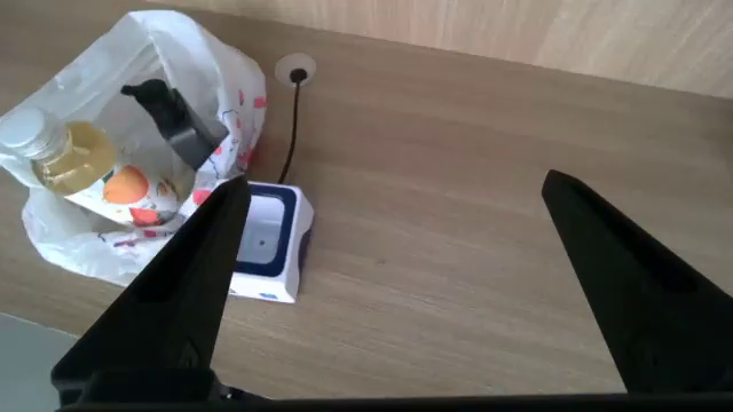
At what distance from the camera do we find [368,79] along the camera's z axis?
52.6 cm

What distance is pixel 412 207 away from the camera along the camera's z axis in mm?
445

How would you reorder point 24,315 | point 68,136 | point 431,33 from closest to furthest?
point 68,136 → point 24,315 → point 431,33

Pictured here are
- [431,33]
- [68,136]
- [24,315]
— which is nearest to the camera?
[68,136]

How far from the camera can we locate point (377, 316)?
397mm

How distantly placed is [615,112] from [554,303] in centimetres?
28.4

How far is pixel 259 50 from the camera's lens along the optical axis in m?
0.550

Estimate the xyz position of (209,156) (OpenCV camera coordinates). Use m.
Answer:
(-0.171, -0.054, 0.412)

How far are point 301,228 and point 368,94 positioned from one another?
8.84 inches

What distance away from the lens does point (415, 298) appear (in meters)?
0.404

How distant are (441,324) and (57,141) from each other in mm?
391

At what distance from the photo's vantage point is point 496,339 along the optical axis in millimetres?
389

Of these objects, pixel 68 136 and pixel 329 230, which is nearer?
pixel 68 136

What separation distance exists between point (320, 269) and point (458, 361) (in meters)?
0.174

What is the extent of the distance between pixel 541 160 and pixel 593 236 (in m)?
0.412

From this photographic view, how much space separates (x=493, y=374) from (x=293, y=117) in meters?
0.386

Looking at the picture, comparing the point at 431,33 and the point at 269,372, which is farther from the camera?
the point at 431,33

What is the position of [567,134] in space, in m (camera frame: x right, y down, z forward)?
(0.266, -0.092, 0.486)

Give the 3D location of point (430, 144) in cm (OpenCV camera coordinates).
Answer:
(8.5, -7.7, 48.1)

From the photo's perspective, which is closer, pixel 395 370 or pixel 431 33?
pixel 395 370

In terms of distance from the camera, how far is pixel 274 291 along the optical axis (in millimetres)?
372

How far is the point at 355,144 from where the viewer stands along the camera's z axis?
48.2 centimetres

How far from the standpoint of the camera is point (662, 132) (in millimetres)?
484
